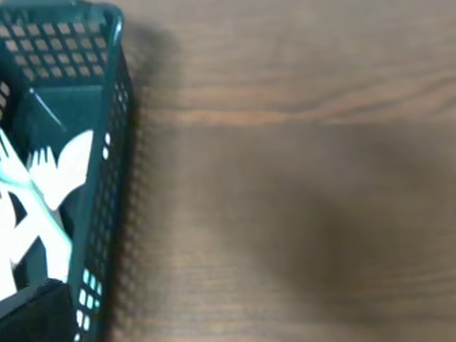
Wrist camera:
Hey, is the black basket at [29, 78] within 800 mm of your fingertips right now? Yep.
Which side would I find the fork at [4, 166] on relative to my fingers, left or right? Left.
How far ahead of the fingertips, in the direction they point, is the fork at [4, 166]? Approximately 224 mm.
